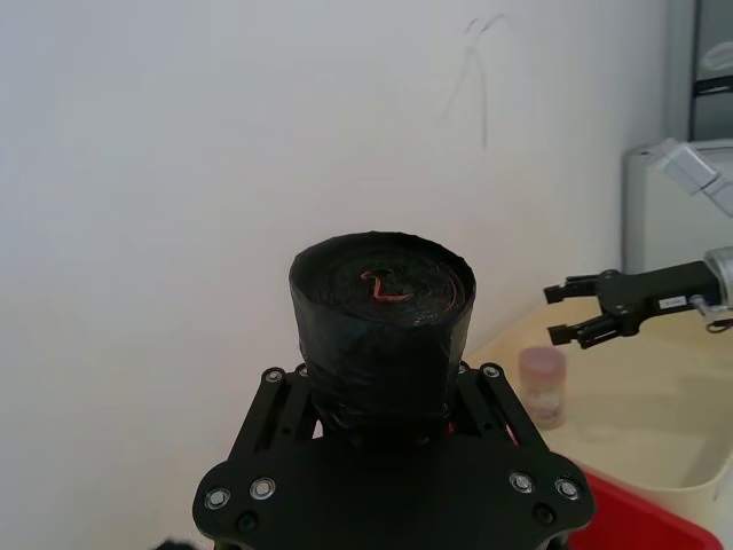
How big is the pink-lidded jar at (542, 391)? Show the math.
Physical size ≈ 9.2 cm
Edges: (542, 347), (542, 429)
Size in the image = 429 − 347 = 82 px
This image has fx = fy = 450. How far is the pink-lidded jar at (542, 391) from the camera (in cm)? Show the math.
Distance from the camera = focal length × physical size ÷ size in the image = 450 × 9.2 ÷ 82 = 50.5 cm
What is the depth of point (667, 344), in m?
0.626
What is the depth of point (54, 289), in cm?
25.4
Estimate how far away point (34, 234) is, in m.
0.245
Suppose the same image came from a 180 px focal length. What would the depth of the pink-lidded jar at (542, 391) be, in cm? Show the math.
Distance from the camera = focal length × physical size ÷ size in the image = 180 × 9.2 ÷ 82 = 20.2 cm
